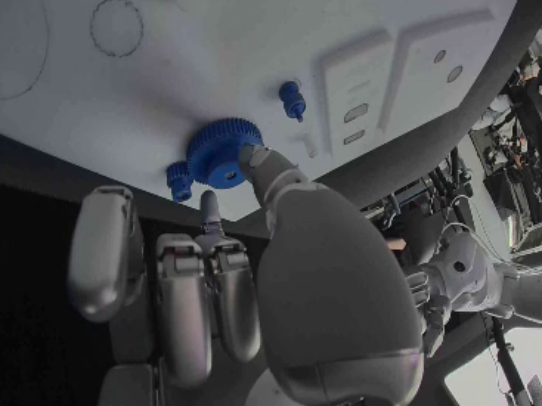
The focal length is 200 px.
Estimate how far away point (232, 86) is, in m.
0.105
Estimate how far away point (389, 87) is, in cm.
13.5
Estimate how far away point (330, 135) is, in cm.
17.0
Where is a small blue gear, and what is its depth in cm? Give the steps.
Position in the image: (213, 152)
Edges: (205, 183), (238, 119)
Size in pixels = sqrt((238 - 205)**2 + (183 - 119)**2) = 72 px
Real size ~ 4.7 cm
Depth = focal length * real size / size in pixels = 200 * 4.7 / 72 = 13.1 cm
